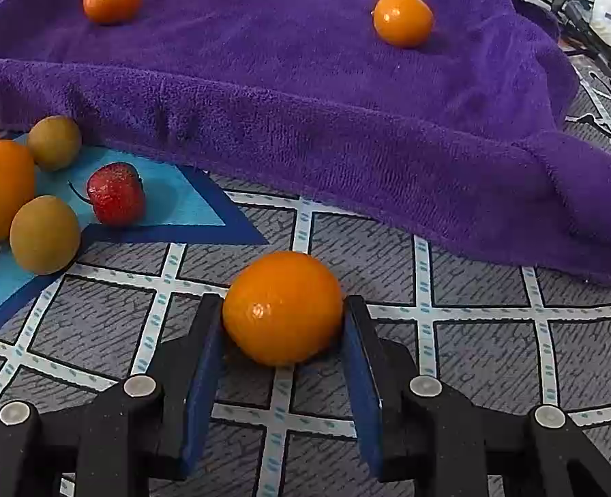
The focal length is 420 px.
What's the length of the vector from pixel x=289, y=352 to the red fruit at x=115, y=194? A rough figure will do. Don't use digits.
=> eight centimetres
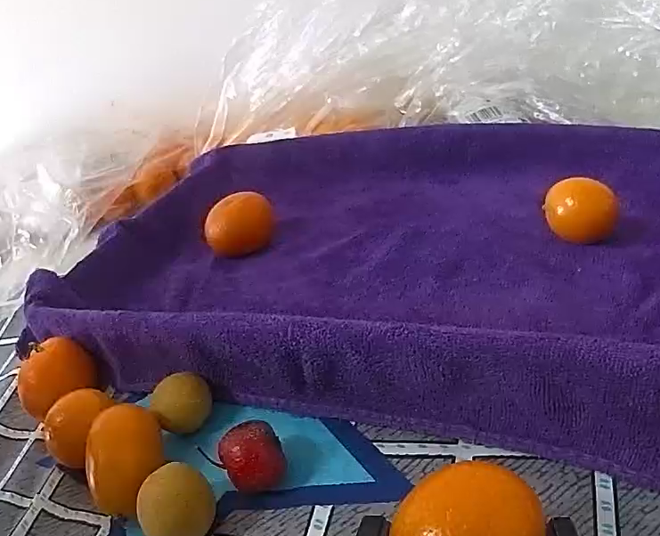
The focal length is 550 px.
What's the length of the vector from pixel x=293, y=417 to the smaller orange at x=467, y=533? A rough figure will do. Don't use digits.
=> eleven centimetres
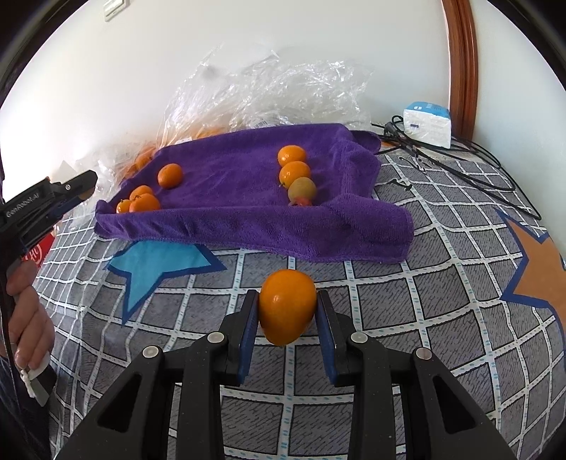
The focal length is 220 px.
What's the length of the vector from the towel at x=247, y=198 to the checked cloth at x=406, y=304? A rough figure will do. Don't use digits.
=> eighteen centimetres
